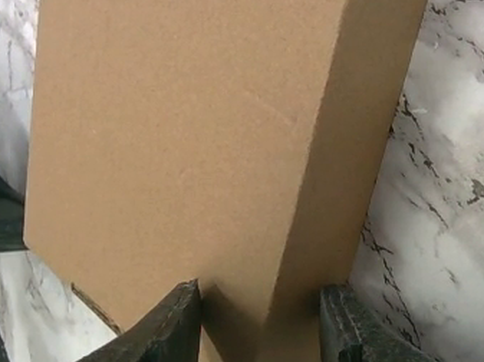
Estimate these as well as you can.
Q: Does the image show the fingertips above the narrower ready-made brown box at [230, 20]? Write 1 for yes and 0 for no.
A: 0
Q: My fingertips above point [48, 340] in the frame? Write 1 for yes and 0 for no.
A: 1
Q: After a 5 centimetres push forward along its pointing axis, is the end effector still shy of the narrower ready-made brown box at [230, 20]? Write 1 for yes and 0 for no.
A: 0
